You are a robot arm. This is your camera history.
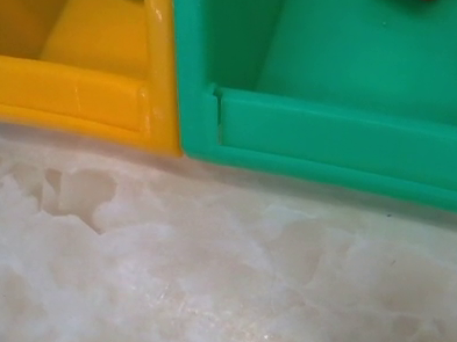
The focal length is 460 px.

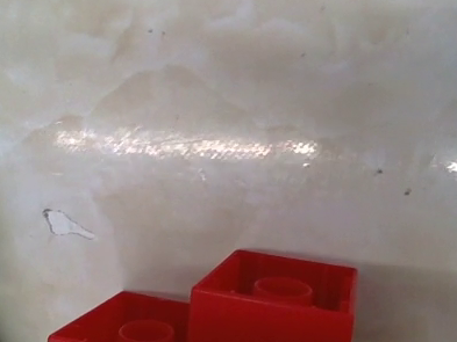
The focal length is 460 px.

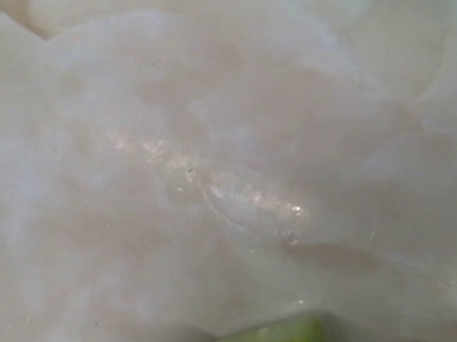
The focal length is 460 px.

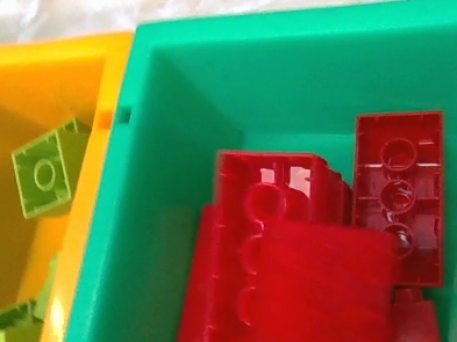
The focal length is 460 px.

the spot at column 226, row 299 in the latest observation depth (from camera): 14 cm
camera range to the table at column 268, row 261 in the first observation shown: 18 cm
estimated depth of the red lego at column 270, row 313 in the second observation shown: 8 cm
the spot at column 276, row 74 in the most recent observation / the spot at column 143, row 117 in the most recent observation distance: 5 cm
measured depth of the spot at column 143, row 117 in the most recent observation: 15 cm
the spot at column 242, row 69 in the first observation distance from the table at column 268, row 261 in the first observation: 8 cm
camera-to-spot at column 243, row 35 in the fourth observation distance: 14 cm
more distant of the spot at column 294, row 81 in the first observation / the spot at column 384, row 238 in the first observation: The spot at column 294, row 81 in the first observation
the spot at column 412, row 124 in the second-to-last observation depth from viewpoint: 10 cm
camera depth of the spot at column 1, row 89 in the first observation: 20 cm
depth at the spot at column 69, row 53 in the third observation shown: 12 cm
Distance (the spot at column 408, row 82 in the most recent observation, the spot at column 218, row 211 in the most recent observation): 7 cm
